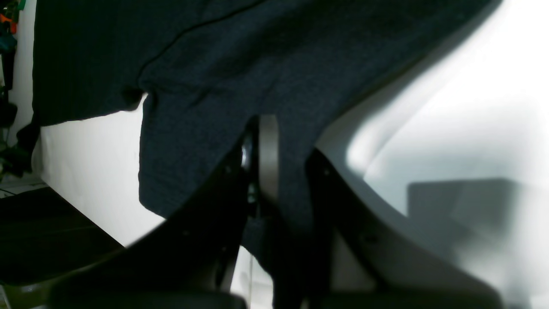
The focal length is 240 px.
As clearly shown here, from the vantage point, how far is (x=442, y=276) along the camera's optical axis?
0.047m

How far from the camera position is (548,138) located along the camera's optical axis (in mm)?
71

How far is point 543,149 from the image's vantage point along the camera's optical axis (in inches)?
2.82

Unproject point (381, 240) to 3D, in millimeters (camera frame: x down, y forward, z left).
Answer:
(20, 56, -25)

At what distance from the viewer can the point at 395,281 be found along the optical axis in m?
0.046

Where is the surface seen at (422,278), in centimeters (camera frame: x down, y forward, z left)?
(2.4, 4.6, -2.9)

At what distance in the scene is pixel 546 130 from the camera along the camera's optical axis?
0.071m

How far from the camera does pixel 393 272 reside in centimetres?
4.8

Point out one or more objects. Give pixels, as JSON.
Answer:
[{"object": "sleeve cloth", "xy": [214, 64]}]

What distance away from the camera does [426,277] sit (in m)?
0.046

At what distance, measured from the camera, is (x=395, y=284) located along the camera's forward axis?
0.045 meters
